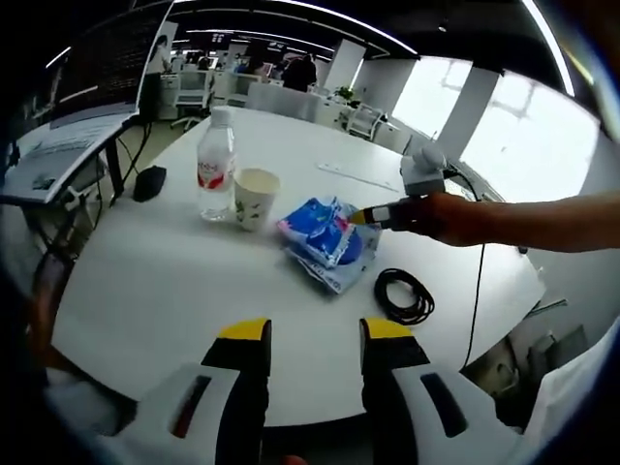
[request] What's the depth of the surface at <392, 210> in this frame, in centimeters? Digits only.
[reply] 28.8
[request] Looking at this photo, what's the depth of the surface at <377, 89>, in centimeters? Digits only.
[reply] 434.2
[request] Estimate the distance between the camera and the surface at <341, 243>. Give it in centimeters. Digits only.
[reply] 33.6
